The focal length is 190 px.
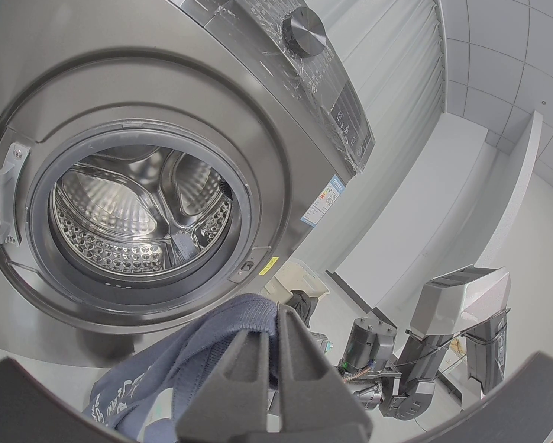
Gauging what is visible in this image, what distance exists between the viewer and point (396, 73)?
1.039 meters

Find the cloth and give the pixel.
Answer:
(173, 367)

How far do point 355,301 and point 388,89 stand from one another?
89.78 inches

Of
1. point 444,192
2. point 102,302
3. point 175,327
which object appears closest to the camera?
point 102,302

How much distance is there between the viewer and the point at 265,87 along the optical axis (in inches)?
7.31

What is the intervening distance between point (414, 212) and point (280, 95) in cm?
252.1

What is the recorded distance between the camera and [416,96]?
4.453 ft

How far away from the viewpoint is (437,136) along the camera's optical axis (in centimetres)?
202.9

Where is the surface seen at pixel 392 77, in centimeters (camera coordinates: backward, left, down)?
(-103.0, -84.1, -100.6)

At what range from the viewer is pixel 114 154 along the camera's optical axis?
0.346 m

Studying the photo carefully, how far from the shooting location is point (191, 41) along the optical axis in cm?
12.0

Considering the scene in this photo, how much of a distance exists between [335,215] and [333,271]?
3.665 ft

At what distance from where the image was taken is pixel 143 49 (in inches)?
4.14

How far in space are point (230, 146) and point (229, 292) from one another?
0.306m

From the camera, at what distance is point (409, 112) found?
4.646 feet

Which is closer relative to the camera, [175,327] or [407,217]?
[175,327]

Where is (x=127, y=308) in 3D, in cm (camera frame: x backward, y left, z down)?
(-26.4, 25.3, 15.4)

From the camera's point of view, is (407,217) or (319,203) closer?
(319,203)
